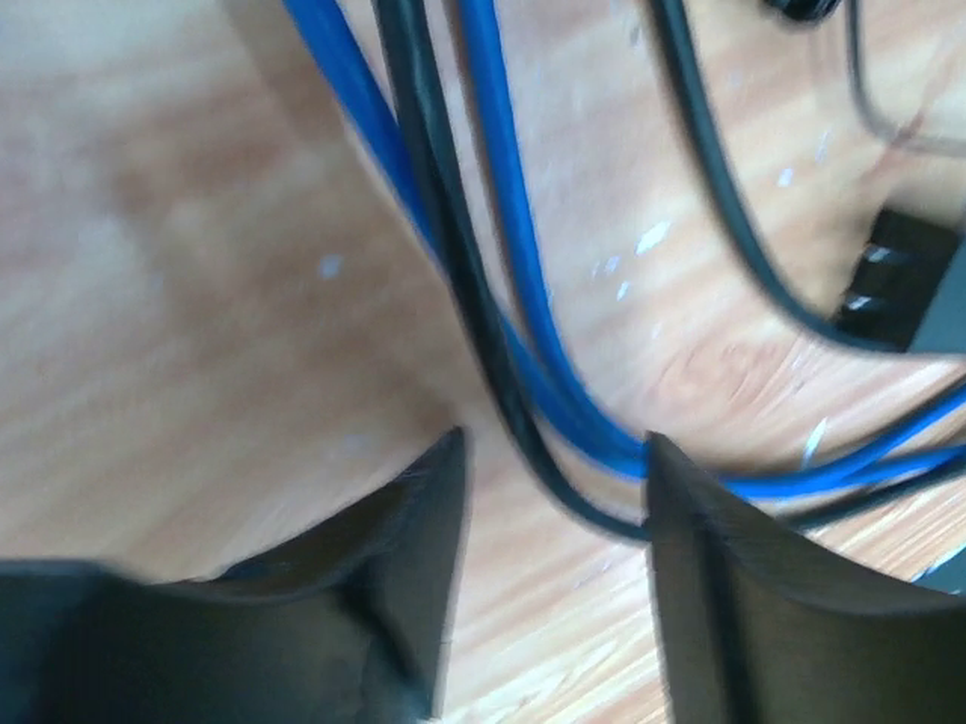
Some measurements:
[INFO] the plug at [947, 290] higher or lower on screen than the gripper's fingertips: higher
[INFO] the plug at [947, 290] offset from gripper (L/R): right: 10 centimeters
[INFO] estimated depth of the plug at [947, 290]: 16 centimeters
